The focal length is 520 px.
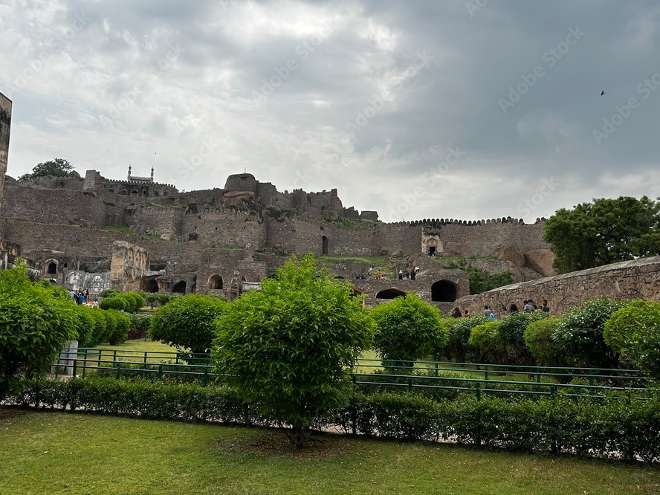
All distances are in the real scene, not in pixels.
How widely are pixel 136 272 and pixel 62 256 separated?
25.9ft

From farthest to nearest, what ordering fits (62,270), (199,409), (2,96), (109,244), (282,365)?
(109,244)
(62,270)
(2,96)
(199,409)
(282,365)

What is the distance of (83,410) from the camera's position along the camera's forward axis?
388 inches

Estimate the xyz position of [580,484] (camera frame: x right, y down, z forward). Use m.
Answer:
(2.85, 2.69, 5.92)

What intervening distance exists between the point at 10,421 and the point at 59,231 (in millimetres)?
44434

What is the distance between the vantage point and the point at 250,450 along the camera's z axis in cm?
744

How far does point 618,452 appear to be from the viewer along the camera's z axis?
6.96m

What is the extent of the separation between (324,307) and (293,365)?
0.92 metres

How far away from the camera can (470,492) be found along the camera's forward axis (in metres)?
5.74

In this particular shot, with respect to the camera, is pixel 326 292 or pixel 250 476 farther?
pixel 326 292

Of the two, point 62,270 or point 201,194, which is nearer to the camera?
point 62,270

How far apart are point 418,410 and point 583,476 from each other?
2.38m

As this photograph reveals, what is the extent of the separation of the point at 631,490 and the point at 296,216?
172ft

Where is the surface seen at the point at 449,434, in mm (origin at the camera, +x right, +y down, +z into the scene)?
(1746, 2735, 7652)

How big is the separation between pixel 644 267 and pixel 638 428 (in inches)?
242

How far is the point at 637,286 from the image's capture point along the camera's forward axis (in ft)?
38.2

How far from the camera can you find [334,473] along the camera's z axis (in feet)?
21.2

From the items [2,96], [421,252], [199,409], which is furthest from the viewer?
[421,252]

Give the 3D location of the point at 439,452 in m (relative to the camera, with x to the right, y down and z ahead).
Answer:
(1.53, 2.86, 7.31)

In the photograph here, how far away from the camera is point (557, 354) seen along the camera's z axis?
12.5 m

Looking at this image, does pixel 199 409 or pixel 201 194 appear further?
pixel 201 194

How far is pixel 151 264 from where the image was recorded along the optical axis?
151 ft

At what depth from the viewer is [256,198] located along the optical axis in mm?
62923
